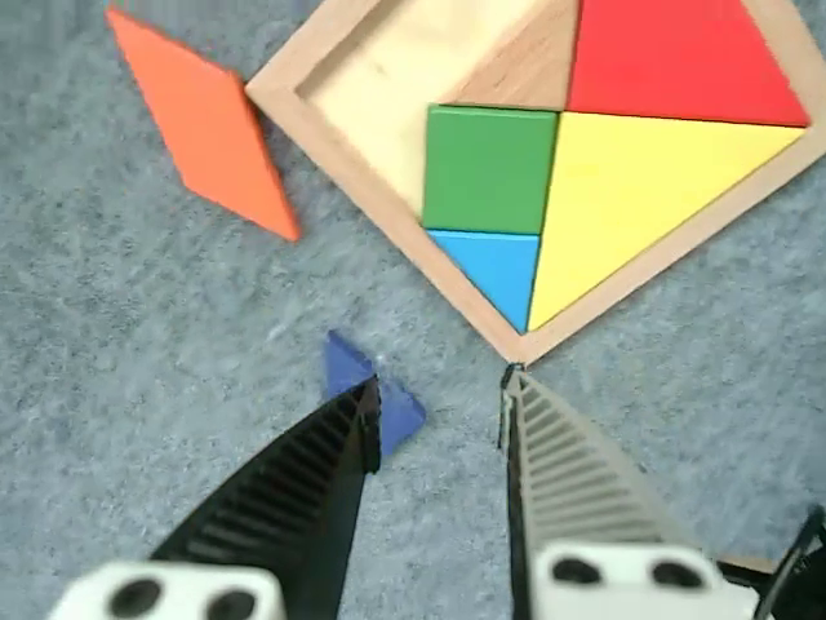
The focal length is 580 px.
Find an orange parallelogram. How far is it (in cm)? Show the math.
Location: (208, 123)
Edge pixels: (164, 141), (250, 101)
Size in the image = sqrt((250 - 164)**2 + (141 - 101)**2) = 95 px
Physical size ~ 2.7 cm
Depth = focal length * physical size / size in the image = 580 * 2.7 / 95 = 16.5 cm
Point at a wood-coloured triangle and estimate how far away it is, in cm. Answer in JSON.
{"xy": [523, 71], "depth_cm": 15.2}
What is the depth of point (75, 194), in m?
0.18
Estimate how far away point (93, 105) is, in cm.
16.6
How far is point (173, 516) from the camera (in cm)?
23.8
